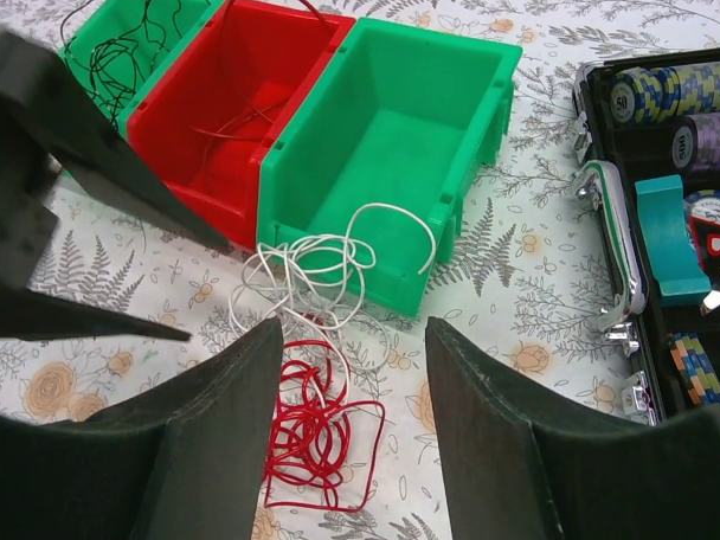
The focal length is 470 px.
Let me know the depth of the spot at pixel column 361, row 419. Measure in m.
0.289 m

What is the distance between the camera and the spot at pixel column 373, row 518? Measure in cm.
26.4 cm

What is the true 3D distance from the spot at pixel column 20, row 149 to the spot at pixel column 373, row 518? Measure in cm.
24.8 cm

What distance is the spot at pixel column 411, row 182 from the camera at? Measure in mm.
357 mm

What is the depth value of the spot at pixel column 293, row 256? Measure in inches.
11.6 in

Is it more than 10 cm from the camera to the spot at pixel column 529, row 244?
yes

